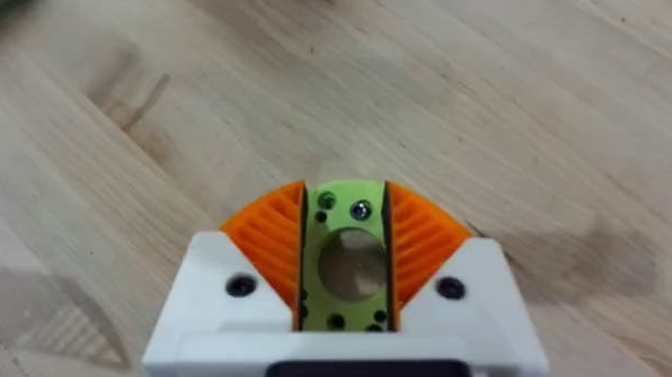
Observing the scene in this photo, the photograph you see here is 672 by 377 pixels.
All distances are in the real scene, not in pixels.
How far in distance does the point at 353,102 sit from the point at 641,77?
162 mm

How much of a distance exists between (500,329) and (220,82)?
21.6 cm

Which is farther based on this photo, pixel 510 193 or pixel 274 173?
pixel 274 173

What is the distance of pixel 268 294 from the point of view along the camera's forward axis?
13.1 centimetres

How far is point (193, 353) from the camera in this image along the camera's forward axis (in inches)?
4.24

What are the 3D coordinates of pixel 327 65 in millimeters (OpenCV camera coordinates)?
(-6, -77, 252)

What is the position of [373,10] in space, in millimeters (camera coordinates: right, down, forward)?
(24, -114, 257)

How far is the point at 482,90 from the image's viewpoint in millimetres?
235

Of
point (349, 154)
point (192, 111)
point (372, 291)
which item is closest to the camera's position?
point (372, 291)

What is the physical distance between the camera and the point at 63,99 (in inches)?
10.73

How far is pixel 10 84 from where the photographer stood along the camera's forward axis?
0.923 feet

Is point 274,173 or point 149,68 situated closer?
point 274,173

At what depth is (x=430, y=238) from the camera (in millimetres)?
165

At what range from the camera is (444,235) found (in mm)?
166

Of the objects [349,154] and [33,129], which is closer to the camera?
[349,154]

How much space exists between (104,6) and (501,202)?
296mm

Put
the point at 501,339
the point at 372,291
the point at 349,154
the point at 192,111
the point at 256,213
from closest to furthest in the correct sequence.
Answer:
the point at 501,339 < the point at 256,213 < the point at 372,291 < the point at 349,154 < the point at 192,111

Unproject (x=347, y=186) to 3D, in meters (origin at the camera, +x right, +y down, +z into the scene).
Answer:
(0.006, -0.001, 0.218)

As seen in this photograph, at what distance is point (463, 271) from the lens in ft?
0.482

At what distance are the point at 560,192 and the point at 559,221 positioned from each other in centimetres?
1.6

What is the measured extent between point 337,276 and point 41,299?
17.7 centimetres

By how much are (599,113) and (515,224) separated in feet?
0.260

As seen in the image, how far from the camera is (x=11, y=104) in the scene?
27.7 centimetres
